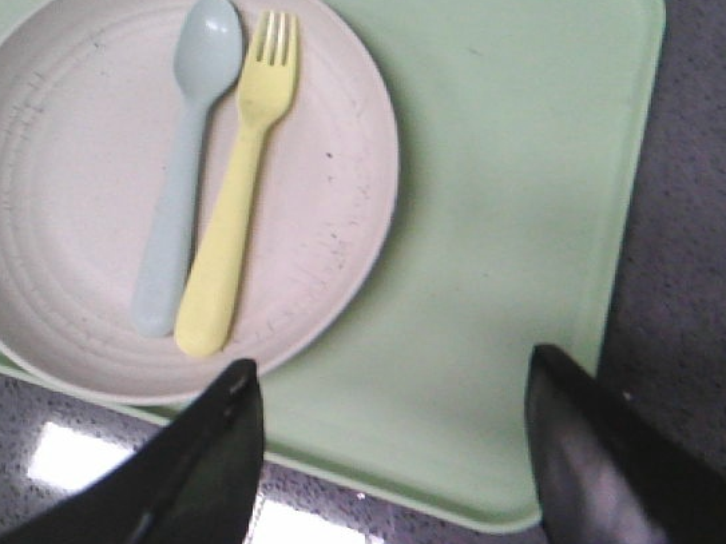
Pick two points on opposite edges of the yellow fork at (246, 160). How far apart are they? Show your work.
Real size ≈ 16.3 cm
Endpoints: (195, 356), (286, 14)
Size in the image = √((286 − 195)² + (356 − 14)²) = 354 px
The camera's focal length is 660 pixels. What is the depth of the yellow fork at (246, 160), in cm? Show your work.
Depth = focal length × real size / size in the image = 660 × 16.3 / 354 = 30.4 cm
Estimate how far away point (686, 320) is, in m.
0.287
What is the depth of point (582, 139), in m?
0.308
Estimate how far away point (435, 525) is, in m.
0.268
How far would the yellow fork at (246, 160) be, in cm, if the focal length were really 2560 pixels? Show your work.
Depth = focal length × real size / size in the image = 2560 × 16.3 / 354 = 117.9 cm
